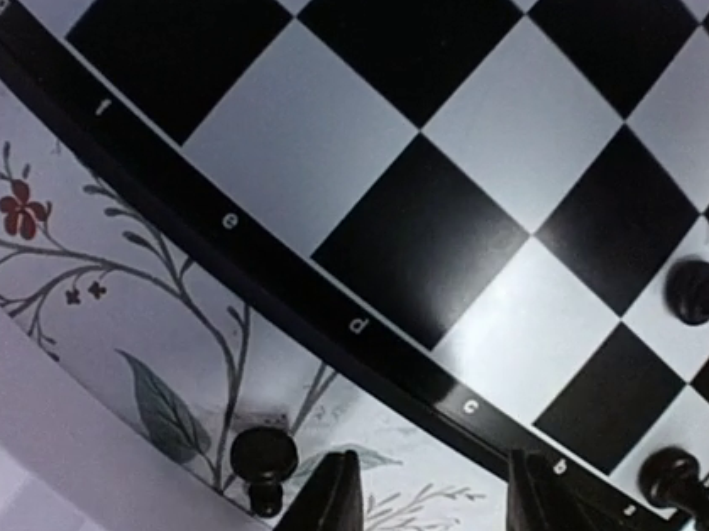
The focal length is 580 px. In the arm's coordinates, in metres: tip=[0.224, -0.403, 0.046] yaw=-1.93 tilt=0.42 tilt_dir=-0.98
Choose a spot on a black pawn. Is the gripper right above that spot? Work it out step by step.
Black pawn: pixel (669, 479)
Going straight down, the gripper lands at: (409, 420)
Gap right in the image ≈ 0.068 m
Gap up in the image ≈ -0.030 m
Image right, in the arm's axes = (cos(yaw), sin(yaw)) = (cos(-1.93), sin(-1.93)) = (-0.352, -0.936)
Image up, in the arm's axes = (-sin(yaw), cos(yaw)) = (0.936, -0.352)
Move = gap right · image right + gap up · image up = 0.068 · (-0.352, -0.936) + (-0.030) · (0.936, -0.352) = (-0.052, -0.053) m
Target = tip + move = (0.224, -0.403) + (-0.052, -0.053) = (0.172, -0.456) m
Length of the move = √((-0.052)² + (-0.053)²) = 0.074 m
Lined up (within 0.02 m)? 0.074 ≥ 0.02, so no
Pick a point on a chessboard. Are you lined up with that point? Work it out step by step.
Chessboard: pixel (447, 61)
Going straight down, the gripper lands at: (409, 420)
Gap right in the image ≈ 0.009 m
Gap up in the image ≈ 0.073 m
Image right, in the arm's axes = (cos(yaw), sin(yaw)) = (cos(-1.93), sin(-1.93)) = (-0.352, -0.936)
Image up, in the arm's axes = (-sin(yaw), cos(yaw)) = (0.936, -0.352)
Move = gap right · image right + gap up · image up = 0.009 · (-0.352, -0.936) + 0.073 · (0.936, -0.352) = (0.065, -0.034) m
Target = tip + move = (0.224, -0.403) + (0.065, -0.034) = (0.289, -0.437) m
Length of the move = √(0.065² + (-0.034)²) = 0.073 m
Lined up (within 0.02 m)? 0.073 ≥ 0.02, so no
